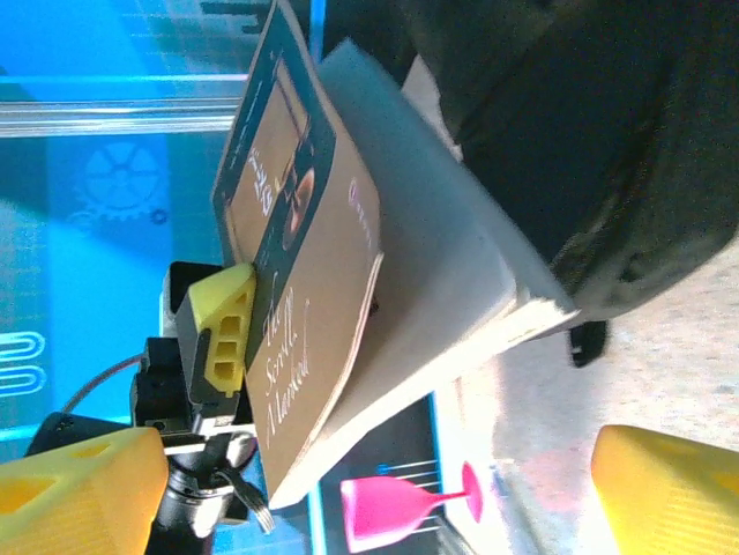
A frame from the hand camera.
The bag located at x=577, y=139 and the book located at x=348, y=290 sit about 15.7 cm from each other.
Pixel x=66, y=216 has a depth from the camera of 74.8 cm.
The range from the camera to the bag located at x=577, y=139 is 22.2 cm.
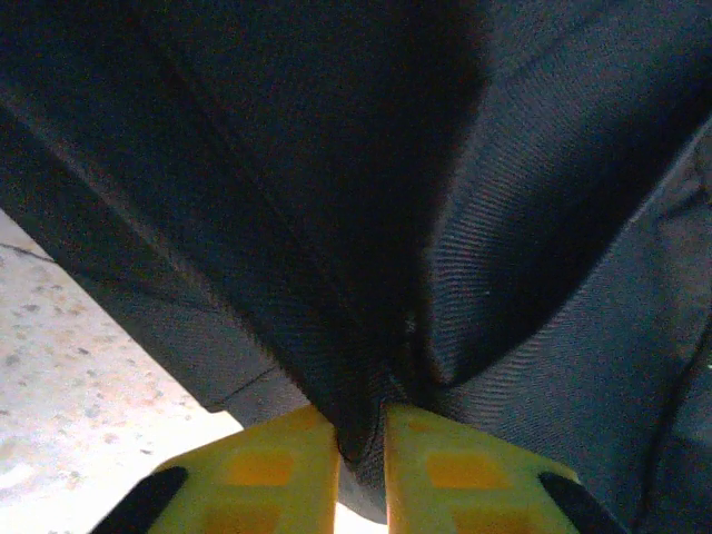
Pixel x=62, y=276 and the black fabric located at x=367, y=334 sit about 9.6 cm from each other.
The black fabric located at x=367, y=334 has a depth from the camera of 9.1 cm.
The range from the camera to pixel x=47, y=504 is 13.3 cm.
